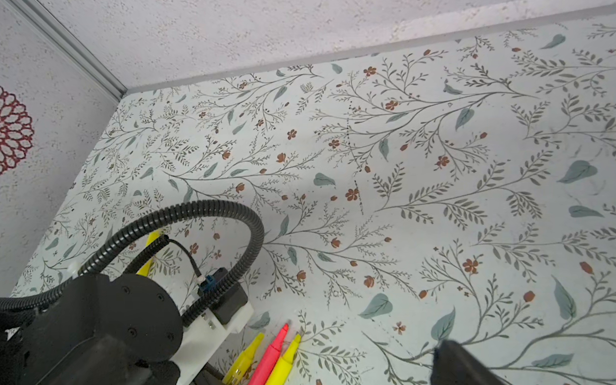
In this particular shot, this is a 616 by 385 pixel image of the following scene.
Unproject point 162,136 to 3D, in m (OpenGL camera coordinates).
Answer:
(-0.287, 0.103, -0.623)

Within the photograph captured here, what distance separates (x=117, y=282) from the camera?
0.658ft

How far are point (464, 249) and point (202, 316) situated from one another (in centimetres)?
25.4

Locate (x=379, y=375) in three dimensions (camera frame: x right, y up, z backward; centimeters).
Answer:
(6.4, -15.6, -32.2)

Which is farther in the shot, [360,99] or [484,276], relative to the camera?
[360,99]

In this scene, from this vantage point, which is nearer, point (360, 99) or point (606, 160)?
point (606, 160)

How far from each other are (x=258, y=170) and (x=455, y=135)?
0.264 metres

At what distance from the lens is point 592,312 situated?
29.1 cm

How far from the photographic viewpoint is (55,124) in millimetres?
693

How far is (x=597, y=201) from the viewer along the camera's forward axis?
0.323 metres

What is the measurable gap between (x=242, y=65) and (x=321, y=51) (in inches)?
6.91

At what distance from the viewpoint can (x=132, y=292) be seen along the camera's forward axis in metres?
0.206

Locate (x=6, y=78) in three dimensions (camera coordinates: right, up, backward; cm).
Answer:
(-61.0, 21.4, -60.6)

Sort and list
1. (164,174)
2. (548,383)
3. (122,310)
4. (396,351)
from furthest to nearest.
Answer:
(164,174) → (396,351) → (548,383) → (122,310)

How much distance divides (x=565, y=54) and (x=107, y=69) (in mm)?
878

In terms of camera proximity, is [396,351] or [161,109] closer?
[396,351]

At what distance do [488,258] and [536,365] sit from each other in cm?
8.5

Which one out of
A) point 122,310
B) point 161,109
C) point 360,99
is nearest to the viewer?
point 122,310

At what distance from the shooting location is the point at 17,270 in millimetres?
649

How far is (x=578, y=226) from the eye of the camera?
12.61 inches

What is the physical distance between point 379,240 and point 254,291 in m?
0.159

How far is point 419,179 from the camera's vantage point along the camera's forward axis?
39.4cm

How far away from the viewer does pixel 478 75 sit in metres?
0.426
